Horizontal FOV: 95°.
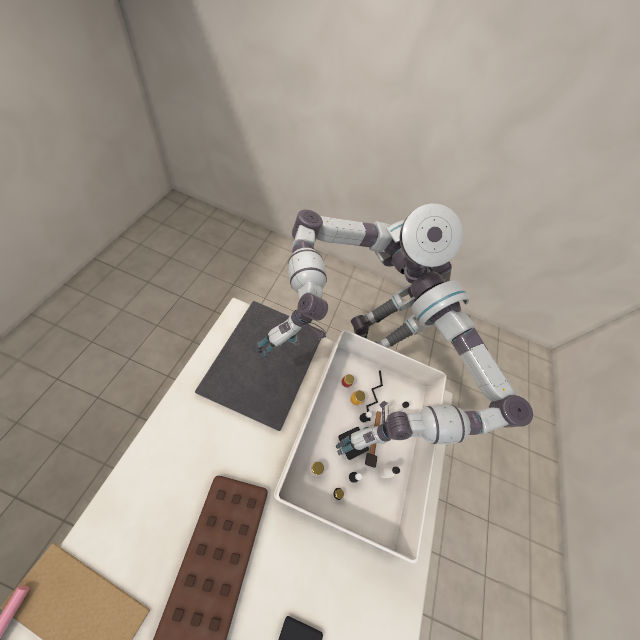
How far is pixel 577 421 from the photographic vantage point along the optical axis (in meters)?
2.25

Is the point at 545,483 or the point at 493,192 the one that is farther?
the point at 545,483

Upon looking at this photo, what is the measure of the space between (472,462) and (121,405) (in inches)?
97.25

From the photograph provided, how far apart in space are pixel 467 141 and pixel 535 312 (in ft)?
5.27

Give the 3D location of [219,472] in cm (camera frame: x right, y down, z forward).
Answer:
(-40.3, 61.1, 117.8)

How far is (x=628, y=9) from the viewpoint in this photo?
1.18m

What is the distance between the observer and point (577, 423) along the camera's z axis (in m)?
2.24

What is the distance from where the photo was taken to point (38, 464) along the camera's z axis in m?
1.70

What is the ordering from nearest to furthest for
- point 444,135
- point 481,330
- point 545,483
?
point 444,135, point 545,483, point 481,330

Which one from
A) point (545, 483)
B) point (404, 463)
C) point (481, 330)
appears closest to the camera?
point (404, 463)

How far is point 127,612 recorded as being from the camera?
3.079 ft

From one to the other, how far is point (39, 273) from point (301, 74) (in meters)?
2.20

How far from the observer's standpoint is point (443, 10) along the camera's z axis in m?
1.36

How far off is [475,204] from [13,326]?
3286 mm

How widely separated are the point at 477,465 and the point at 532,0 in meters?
2.59

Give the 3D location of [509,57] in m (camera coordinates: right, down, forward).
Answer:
(0.906, -1.255, 1.405)

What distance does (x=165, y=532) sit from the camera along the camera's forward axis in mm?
1059

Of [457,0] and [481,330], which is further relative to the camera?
[481,330]

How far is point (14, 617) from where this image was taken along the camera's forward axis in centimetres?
89.2

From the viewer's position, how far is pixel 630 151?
1.51 m

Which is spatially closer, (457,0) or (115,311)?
(457,0)

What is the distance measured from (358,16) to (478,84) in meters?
0.70

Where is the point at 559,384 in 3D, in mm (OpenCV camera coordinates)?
(2076, 559, 2548)
